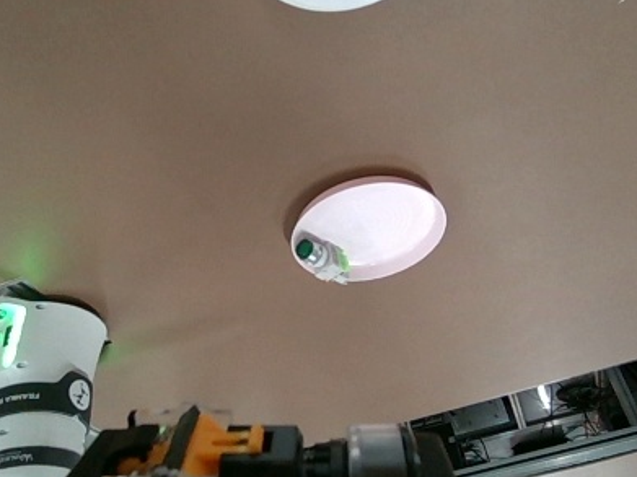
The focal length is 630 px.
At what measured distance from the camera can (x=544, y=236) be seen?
82.5 cm

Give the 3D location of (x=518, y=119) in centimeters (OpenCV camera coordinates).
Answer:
(20.5, -12.2, 65.0)

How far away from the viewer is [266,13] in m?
0.512

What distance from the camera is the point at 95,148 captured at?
599mm

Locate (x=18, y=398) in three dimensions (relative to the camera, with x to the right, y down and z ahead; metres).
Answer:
(-0.348, 0.185, 0.723)

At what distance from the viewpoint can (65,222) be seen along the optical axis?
67.3 cm

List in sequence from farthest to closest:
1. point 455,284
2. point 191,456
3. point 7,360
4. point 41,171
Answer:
point 455,284 > point 7,360 > point 41,171 > point 191,456

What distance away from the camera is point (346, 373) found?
3.482ft

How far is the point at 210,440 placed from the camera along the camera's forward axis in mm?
136

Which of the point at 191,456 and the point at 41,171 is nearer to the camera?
the point at 191,456

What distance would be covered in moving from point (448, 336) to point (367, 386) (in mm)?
195

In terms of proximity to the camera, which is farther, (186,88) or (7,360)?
(7,360)

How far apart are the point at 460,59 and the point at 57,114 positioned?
0.367 metres

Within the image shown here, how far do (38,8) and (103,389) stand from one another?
668 mm

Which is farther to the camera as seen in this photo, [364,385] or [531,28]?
[364,385]

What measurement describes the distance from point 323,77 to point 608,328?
751mm

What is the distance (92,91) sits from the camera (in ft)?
1.797

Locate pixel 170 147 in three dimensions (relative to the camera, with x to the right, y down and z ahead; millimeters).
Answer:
(-144, -89, 612)

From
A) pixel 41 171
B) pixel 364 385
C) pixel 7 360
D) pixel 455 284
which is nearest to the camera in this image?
pixel 41 171

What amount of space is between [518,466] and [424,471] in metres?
1.873

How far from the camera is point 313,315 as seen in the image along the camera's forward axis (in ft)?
2.941

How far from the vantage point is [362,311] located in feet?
2.977

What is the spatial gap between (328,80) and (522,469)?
1.578m
